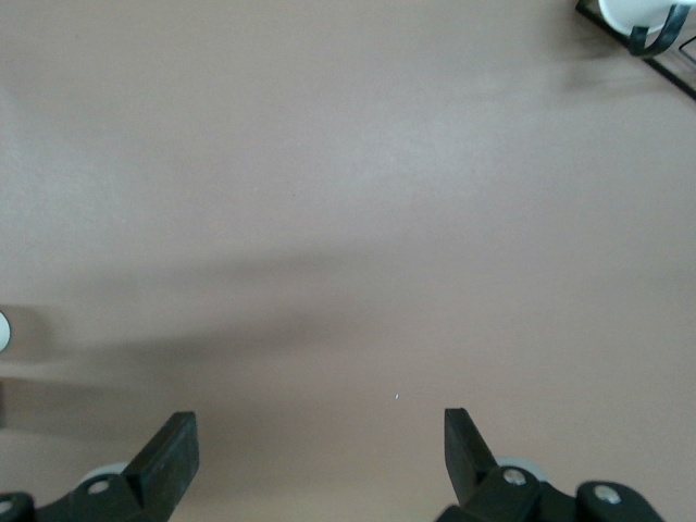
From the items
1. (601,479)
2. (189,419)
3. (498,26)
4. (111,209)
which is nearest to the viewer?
(189,419)

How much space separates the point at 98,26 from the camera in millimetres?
517

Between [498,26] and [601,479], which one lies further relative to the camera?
[601,479]

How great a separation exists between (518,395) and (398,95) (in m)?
0.44

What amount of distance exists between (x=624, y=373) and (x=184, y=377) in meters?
0.62

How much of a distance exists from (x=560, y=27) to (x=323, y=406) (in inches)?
22.97

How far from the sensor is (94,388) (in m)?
0.60

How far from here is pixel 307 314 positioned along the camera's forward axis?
578 mm

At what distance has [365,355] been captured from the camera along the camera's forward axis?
1.926 ft

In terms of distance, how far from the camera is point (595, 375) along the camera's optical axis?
0.59 metres

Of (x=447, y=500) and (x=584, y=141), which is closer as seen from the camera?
(x=584, y=141)

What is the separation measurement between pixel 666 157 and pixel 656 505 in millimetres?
506

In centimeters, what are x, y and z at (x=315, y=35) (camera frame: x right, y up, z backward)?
(-4.3, 28.1, -51.7)

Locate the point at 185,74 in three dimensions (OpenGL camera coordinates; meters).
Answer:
(-0.208, 0.237, -0.526)

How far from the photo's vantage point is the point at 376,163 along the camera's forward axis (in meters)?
0.54

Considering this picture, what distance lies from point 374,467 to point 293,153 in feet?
1.51

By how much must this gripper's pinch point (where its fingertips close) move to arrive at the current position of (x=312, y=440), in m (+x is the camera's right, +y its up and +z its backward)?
(-0.045, -0.200, -0.446)

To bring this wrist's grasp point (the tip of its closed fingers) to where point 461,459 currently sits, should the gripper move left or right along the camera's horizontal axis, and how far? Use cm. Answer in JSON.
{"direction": "right", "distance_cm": 4.4}

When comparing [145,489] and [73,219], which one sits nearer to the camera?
[145,489]

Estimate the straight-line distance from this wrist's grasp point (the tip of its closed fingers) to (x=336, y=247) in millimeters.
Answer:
406

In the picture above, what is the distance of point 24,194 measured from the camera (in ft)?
1.81

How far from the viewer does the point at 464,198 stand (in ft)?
1.80

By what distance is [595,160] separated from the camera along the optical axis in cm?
53.9

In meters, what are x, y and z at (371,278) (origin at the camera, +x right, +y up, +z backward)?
(0.028, -0.022, -0.568)

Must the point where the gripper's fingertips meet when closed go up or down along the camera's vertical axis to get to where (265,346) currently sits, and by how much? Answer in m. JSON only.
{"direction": "down", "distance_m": 0.057}

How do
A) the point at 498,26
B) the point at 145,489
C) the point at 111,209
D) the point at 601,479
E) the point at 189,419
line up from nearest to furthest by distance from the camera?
the point at 145,489 → the point at 189,419 → the point at 498,26 → the point at 111,209 → the point at 601,479

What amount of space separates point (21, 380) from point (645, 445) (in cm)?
90.6
